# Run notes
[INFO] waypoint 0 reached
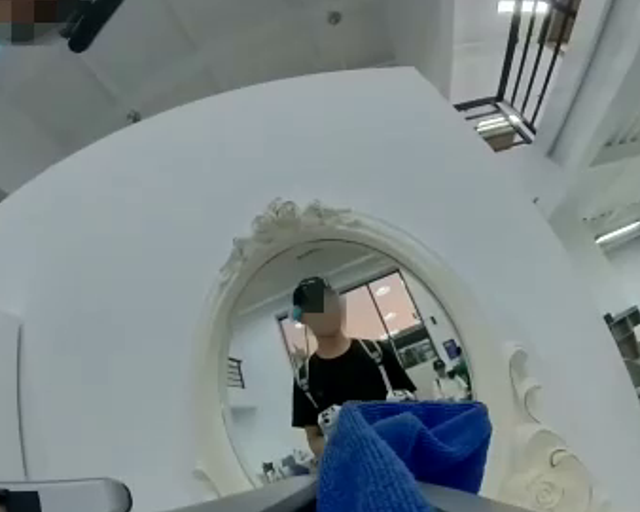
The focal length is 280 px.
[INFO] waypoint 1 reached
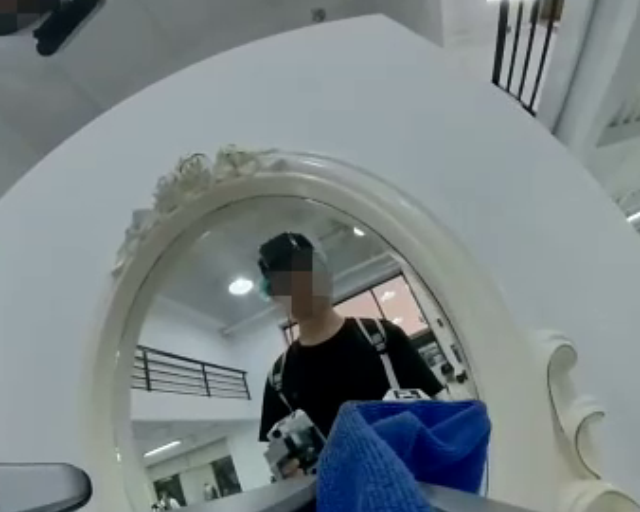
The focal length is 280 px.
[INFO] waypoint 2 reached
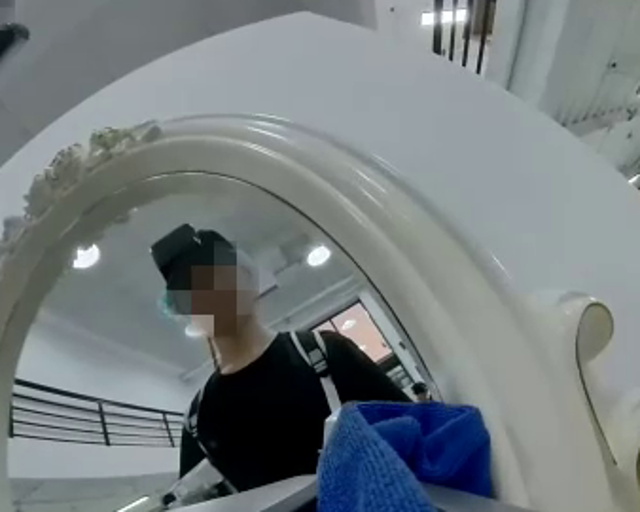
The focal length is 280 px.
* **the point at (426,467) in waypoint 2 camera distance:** 81 mm
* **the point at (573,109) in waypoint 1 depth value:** 1771 mm
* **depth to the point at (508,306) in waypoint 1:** 205 mm
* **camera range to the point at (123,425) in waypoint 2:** 3602 mm
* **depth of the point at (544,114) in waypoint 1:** 2054 mm
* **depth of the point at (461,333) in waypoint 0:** 417 mm
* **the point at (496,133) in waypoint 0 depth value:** 2782 mm
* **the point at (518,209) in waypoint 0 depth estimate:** 524 mm
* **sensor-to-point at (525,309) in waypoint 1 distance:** 224 mm
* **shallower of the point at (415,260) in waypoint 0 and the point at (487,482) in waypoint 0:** the point at (487,482) in waypoint 0
